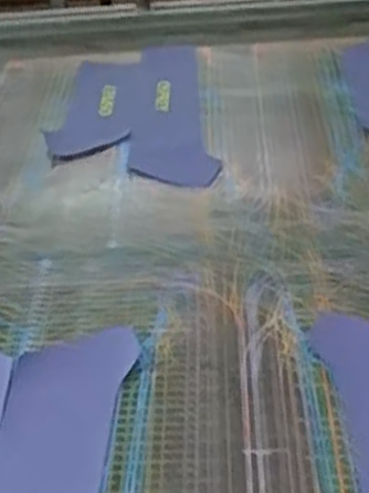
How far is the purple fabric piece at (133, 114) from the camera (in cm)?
110.9
